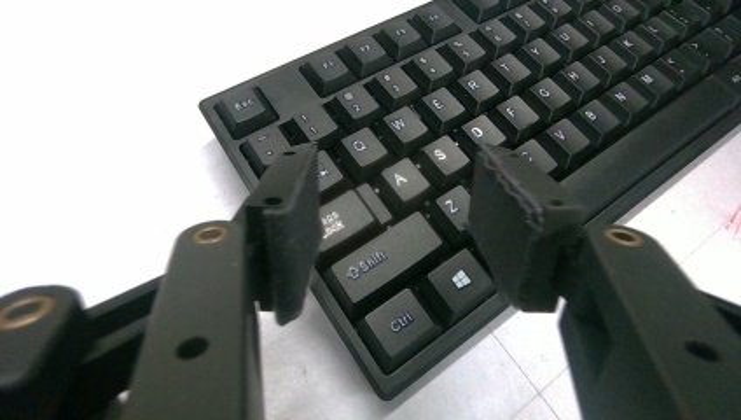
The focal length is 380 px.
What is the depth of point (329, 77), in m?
0.151
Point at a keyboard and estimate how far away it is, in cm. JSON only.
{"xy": [589, 83], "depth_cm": 16.0}
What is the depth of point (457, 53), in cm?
16.2
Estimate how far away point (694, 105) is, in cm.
16.1
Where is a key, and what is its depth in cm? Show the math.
Location: (397, 328)
Endpoints: (371, 351), (424, 308)
Span in pixels = sqrt((424 - 371)^2 + (351 - 308)^2) = 68 px
Physical span: about 2.0 cm
Distance from the camera = focal length * physical span / span in pixels = 380 * 2.0 / 68 = 11.2 cm
